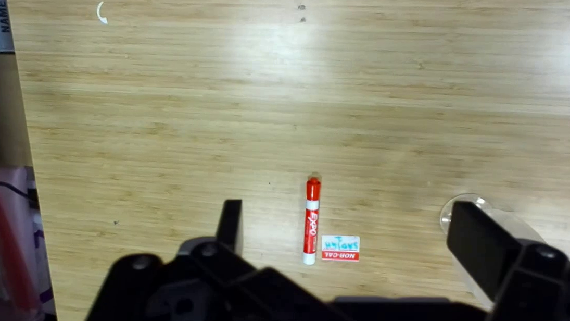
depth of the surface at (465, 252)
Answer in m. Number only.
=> 0.148
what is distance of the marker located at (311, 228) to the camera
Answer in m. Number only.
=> 0.502
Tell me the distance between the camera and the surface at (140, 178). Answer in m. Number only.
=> 0.539
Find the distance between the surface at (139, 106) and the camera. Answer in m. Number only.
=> 0.510
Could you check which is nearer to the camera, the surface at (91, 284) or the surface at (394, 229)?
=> surface at (394, 229)
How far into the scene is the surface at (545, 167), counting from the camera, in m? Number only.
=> 0.460
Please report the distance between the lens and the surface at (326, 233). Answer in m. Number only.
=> 0.523
